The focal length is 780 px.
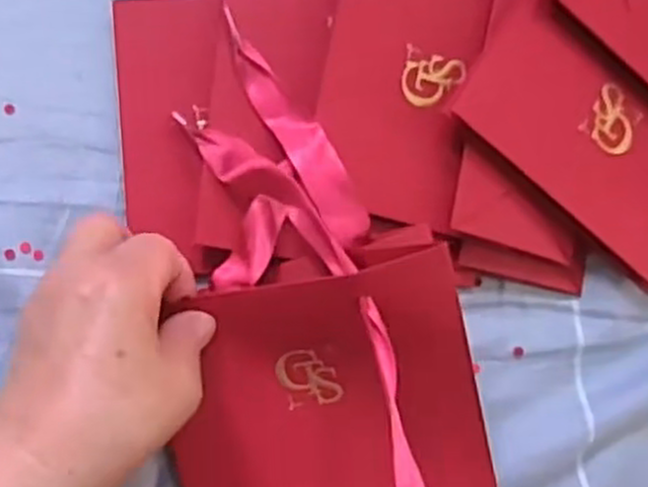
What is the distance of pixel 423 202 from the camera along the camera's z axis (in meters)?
0.382

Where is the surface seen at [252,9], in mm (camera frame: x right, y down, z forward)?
(-35, -112, 380)

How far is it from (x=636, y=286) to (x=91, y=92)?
0.941ft

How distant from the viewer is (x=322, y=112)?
373 millimetres

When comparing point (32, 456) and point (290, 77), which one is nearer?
point (32, 456)

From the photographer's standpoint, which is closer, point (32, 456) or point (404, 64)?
point (32, 456)

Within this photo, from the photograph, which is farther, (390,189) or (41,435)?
(390,189)

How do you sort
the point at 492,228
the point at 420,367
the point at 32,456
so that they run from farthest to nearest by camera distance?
the point at 492,228 > the point at 420,367 > the point at 32,456

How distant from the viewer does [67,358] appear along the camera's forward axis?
0.278 metres

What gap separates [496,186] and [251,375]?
145 millimetres

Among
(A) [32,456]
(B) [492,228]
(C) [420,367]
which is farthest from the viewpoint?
(B) [492,228]

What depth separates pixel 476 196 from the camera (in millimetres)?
386

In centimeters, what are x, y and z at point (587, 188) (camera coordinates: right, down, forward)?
(12.1, -2.5, 40.6)

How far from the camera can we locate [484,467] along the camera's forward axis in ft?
1.241

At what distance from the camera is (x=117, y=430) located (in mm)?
270

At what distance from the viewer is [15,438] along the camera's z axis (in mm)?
262

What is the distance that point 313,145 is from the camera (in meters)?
0.367

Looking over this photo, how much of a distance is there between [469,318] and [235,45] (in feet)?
0.576

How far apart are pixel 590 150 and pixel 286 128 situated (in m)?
0.145

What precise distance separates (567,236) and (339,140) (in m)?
0.124

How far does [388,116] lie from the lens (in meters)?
0.383

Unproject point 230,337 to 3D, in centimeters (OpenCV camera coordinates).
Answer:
(-4.3, 4.3, 35.6)

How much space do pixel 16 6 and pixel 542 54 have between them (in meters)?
0.256
